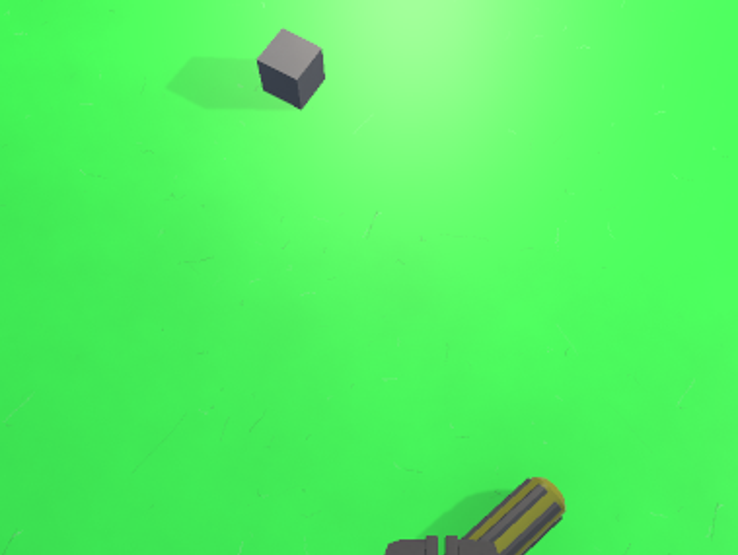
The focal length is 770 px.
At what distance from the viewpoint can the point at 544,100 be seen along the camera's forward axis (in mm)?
410

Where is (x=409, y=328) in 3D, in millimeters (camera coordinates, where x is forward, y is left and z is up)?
(355, -19, -24)

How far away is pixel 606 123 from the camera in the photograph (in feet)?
1.324

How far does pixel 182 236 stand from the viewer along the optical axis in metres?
0.377

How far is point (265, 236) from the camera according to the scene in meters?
0.376

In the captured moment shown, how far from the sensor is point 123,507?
322 millimetres

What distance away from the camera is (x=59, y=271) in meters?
0.369

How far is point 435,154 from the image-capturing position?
1.298 feet

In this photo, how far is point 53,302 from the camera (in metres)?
0.363

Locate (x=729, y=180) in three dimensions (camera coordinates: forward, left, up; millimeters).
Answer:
(388, -188, 51)
